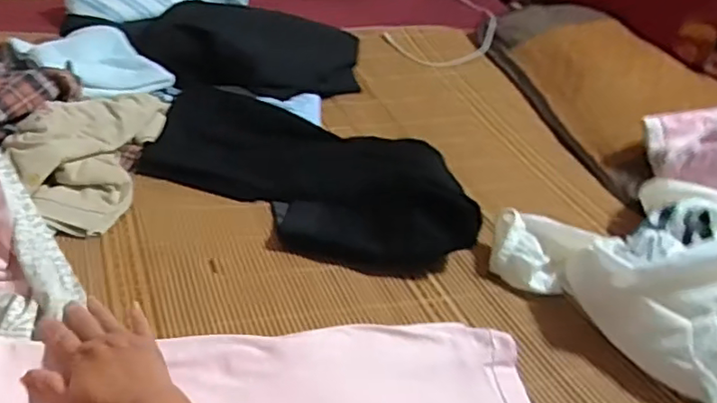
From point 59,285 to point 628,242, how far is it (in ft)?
2.05

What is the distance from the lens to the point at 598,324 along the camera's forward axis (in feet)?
2.37

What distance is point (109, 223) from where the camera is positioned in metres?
0.69

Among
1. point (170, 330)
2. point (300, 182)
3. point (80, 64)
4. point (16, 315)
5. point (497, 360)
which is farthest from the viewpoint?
point (80, 64)

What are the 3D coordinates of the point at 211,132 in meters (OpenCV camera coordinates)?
(-0.218, -0.101, 0.860)

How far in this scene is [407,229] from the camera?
0.77m

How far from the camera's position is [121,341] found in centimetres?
49.6

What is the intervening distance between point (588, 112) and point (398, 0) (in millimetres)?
633

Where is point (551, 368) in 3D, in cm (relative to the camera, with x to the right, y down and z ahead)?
(19.9, 18.2, 68.1)

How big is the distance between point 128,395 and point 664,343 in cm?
53.3

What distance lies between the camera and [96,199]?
71.1cm

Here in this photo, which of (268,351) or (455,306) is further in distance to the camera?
(455,306)

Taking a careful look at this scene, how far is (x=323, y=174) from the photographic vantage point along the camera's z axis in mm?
814

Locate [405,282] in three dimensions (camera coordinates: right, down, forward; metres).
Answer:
(0.053, 0.102, 0.753)

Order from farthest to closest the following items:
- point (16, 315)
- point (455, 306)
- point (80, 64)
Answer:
point (80, 64)
point (455, 306)
point (16, 315)

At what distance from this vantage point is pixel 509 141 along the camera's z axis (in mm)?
1116

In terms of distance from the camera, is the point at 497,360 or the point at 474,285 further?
the point at 474,285

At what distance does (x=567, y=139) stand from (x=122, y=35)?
77.9 centimetres

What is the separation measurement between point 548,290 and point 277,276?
1.084ft

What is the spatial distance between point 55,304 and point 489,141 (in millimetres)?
785

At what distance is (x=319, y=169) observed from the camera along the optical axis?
820 mm

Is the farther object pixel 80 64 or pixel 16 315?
pixel 80 64

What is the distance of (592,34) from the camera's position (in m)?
1.33
